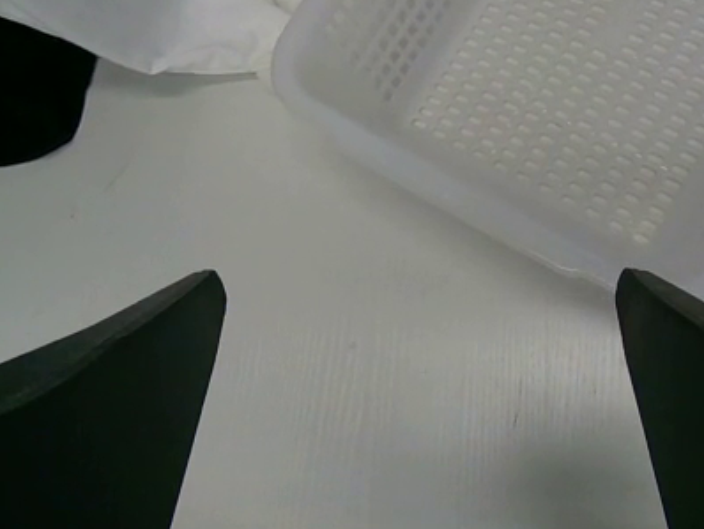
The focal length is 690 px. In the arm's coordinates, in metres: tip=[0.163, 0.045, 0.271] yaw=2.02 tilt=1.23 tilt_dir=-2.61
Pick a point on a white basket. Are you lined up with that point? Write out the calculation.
White basket: pixel (600, 16)
Spot straight below the gripper: (535, 385)
Gap right in the image ≈ 0.057 m
Gap up in the image ≈ 0.230 m
Image right, in the arm's axes = (cos(yaw), sin(yaw)) = (cos(2.02), sin(2.02)) = (-0.434, 0.901)
Image up, in the arm's axes = (-sin(yaw), cos(yaw)) = (-0.901, -0.434)
Move = gap right · image right + gap up · image up = 0.057 · (-0.434, 0.901) + 0.230 · (-0.901, -0.434) = (-0.232, -0.048) m
Target = tip + move = (0.163, 0.045) + (-0.232, -0.048) = (-0.069, -0.003) m
Length of the move = √((-0.232)² + (-0.048)²) = 0.237 m
Lined up (within 0.02 m)? 0.237 ≥ 0.02, so no
